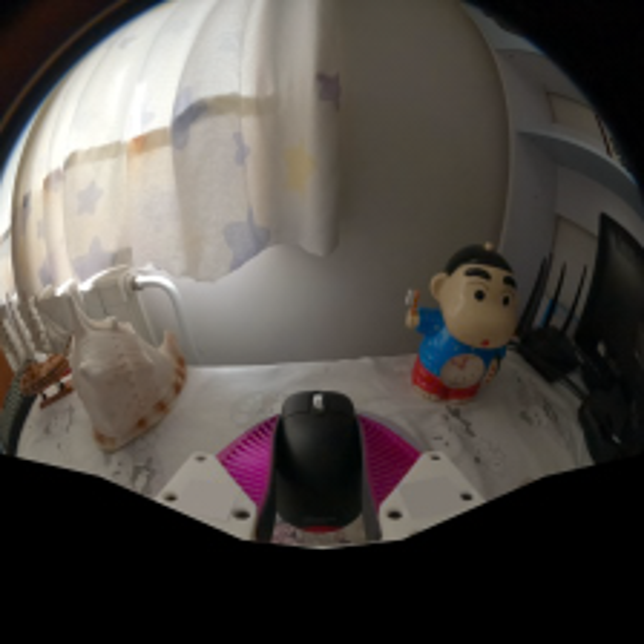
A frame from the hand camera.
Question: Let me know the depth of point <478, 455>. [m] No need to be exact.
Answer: 0.25 m.

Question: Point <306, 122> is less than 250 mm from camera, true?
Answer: No.

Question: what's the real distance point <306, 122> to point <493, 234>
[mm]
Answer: 544 mm.

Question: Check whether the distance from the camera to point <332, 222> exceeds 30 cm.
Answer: Yes.

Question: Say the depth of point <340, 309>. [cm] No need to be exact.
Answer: 64 cm.

